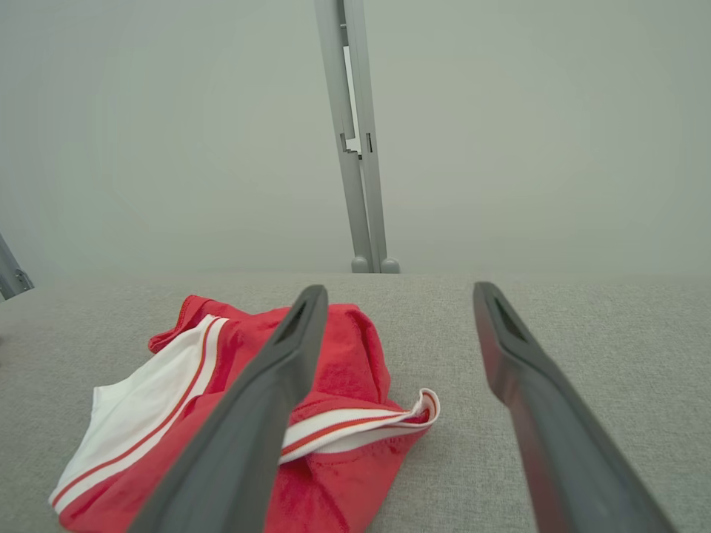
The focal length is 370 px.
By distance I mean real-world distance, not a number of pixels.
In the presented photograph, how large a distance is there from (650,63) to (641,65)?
0.045 ft

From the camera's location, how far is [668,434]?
0.221 meters

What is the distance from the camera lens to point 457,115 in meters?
0.626

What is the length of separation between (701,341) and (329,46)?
2.201ft

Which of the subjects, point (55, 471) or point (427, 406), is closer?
point (427, 406)

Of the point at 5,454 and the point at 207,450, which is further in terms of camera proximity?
the point at 5,454

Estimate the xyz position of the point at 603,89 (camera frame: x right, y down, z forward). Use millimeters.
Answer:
(401, -286, 549)

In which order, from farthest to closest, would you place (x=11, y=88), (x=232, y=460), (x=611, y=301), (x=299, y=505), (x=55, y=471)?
1. (x=11, y=88)
2. (x=611, y=301)
3. (x=55, y=471)
4. (x=299, y=505)
5. (x=232, y=460)

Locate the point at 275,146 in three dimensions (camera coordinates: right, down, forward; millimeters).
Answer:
(-160, -243, 753)

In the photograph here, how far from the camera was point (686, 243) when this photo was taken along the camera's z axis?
2.038ft

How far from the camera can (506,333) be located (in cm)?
8.5

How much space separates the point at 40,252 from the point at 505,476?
4.188 feet

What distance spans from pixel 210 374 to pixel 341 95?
562 millimetres

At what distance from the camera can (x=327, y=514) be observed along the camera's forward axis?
182 millimetres

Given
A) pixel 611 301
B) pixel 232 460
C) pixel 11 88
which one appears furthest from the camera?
pixel 11 88

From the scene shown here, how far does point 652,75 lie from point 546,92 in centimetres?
15.9

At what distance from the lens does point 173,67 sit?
28.64 inches

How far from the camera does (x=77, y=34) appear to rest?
74.0cm

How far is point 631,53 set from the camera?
518 millimetres

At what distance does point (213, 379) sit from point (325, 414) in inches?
5.05

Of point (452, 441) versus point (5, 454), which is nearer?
point (452, 441)

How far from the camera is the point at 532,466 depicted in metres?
0.066

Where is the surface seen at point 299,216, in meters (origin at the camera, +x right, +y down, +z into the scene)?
(-0.120, -0.109, 0.815)
